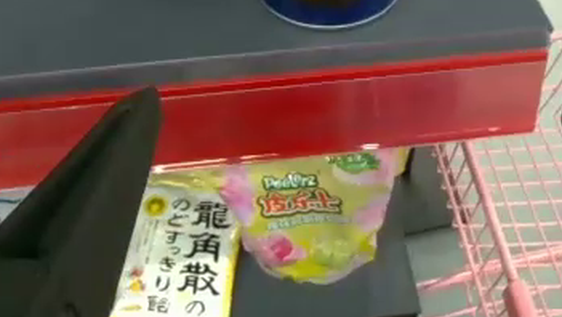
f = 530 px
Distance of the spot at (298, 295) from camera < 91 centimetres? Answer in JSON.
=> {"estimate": true}
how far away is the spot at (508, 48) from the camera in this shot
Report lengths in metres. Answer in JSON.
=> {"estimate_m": 0.209}
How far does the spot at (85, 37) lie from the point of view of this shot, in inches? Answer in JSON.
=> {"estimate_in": 8.8}
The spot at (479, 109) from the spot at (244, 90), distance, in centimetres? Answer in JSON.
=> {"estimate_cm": 10.1}
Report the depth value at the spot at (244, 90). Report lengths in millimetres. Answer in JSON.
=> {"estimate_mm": 211}
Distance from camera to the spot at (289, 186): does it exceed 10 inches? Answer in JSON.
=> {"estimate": true}
